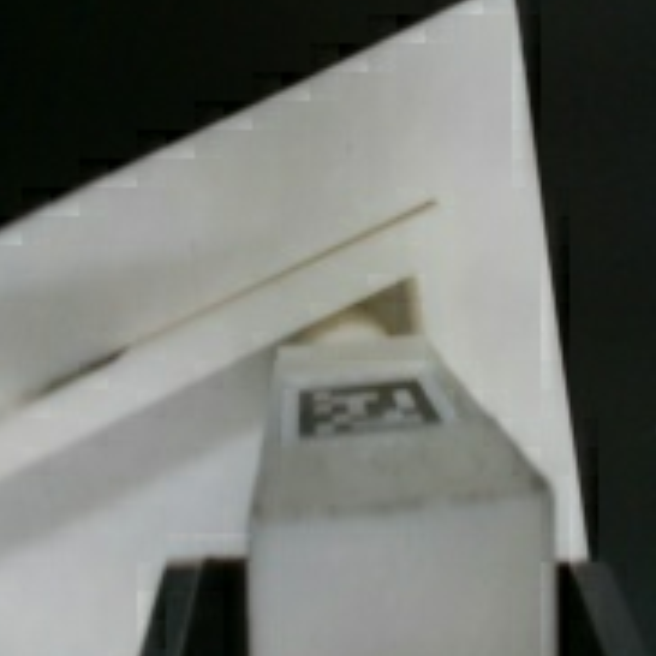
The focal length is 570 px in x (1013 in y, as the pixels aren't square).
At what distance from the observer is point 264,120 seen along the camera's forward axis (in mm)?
118

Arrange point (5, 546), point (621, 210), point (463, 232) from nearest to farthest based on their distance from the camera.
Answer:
point (463, 232) → point (621, 210) → point (5, 546)

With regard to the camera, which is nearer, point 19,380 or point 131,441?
point 19,380

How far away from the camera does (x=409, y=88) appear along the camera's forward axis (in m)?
0.12

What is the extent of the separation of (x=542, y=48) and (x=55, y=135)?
4.88 inches

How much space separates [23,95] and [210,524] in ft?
0.26

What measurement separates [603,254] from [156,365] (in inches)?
4.30

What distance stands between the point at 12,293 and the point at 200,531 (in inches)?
2.26

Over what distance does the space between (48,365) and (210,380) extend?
0.04 metres

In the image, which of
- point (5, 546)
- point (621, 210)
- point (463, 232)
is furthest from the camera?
point (5, 546)

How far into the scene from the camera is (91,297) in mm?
124

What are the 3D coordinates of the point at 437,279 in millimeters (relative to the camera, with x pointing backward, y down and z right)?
(-118, -6, 23)

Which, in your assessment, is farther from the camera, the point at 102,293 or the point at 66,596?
the point at 66,596

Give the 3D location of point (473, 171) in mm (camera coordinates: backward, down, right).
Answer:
(-116, -18, 30)

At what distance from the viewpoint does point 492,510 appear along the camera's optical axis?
0.06 meters

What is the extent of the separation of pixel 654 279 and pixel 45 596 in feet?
0.55

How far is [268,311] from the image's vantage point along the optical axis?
0.401 ft

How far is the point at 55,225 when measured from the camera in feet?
0.40

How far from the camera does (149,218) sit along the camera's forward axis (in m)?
0.12

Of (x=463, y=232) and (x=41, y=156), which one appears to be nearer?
(x=463, y=232)

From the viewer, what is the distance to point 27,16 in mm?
146

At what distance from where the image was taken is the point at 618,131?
0.14 meters

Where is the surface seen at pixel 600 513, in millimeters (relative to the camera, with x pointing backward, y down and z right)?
(-148, 27, 71)
